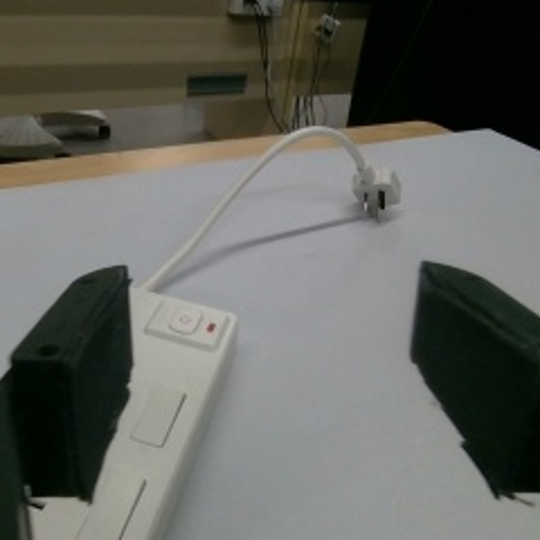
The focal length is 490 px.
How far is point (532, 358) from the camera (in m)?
0.068
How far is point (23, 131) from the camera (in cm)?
173.2
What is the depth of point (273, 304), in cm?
31.2
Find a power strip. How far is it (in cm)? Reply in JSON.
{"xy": [185, 331], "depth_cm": 24.6}
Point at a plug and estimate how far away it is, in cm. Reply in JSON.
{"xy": [376, 185], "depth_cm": 40.0}
